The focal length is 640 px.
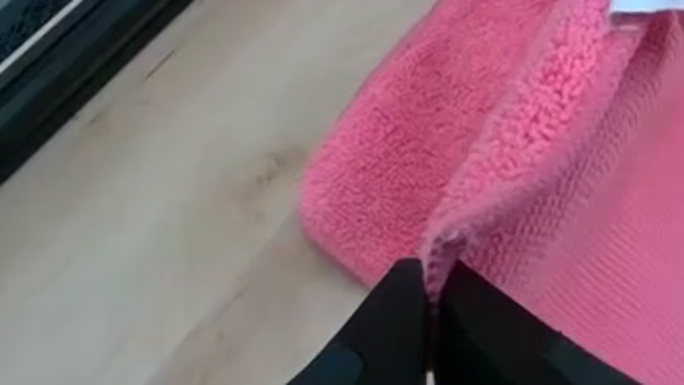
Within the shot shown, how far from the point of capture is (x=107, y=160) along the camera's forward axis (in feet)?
0.756

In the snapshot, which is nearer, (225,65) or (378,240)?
(378,240)

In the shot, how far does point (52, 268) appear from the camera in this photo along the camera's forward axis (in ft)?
0.706

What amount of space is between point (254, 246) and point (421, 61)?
0.279ft

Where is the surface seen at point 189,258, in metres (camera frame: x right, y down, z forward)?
(-0.050, 0.021, 0.210)

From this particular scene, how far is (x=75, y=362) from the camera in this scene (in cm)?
20.0

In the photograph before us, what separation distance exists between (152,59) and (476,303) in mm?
198

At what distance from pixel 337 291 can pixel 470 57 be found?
91 millimetres

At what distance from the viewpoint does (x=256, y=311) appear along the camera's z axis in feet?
0.656

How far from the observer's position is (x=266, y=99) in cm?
23.3

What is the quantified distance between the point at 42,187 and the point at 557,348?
20.6cm

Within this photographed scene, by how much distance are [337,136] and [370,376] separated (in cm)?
15.6

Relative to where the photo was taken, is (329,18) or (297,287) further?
(329,18)

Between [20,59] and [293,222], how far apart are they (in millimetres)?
119

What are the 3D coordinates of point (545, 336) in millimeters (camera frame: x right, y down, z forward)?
(24, 17, 74)

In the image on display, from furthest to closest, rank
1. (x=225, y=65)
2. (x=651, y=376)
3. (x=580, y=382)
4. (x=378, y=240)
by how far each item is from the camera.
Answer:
1. (x=225, y=65)
2. (x=378, y=240)
3. (x=651, y=376)
4. (x=580, y=382)

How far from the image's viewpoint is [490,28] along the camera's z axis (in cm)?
22.0

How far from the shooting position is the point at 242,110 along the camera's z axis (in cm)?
23.2

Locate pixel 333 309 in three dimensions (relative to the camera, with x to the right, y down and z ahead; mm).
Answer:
(-3, 36, 197)

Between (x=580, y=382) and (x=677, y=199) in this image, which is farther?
(x=677, y=199)

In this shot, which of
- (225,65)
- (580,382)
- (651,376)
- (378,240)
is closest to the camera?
(580,382)

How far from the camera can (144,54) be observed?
249mm

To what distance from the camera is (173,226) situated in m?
0.216
